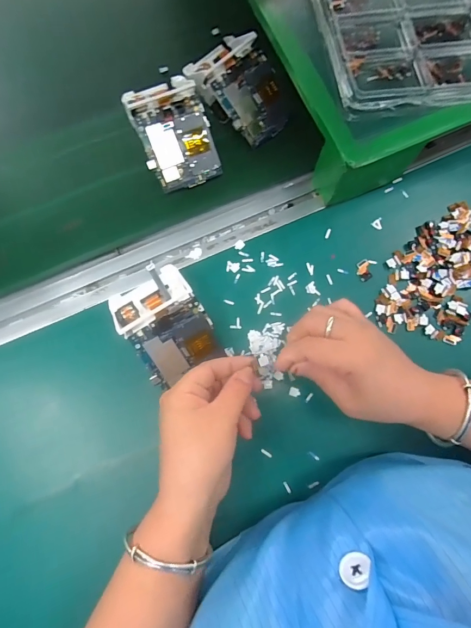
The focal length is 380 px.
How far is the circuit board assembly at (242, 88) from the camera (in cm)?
41.6
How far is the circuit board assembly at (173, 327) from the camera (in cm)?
34.7
